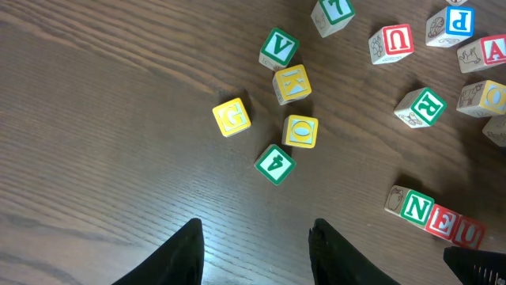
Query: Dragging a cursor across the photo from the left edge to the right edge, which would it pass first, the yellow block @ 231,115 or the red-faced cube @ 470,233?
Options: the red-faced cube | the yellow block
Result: the yellow block
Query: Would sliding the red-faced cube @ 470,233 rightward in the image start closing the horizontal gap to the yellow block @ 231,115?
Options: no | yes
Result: no
